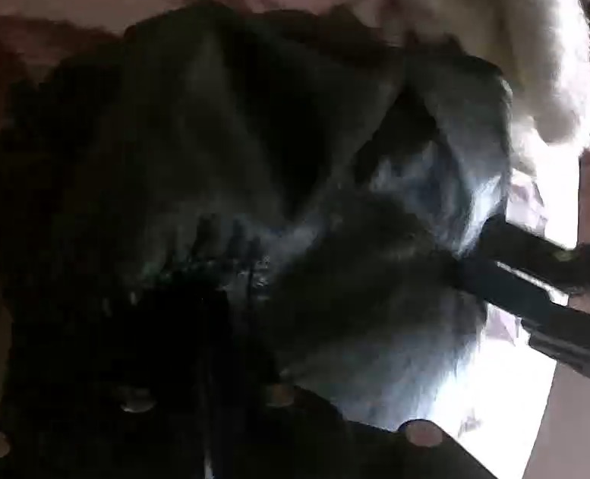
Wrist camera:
(1) For this image, determine the depth of the jacket at pixel x=260, y=138. (Unit: millimetres) Format: JSON
Solution: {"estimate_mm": 104}
(2) Length of the straight line joining point x=291, y=178 and point x=219, y=123 (millimetres)? Format: JSON
Solution: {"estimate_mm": 21}
(3) What's the range from the camera to point x=358, y=209 (millimetres)? Format: JSON
Solution: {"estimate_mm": 131}
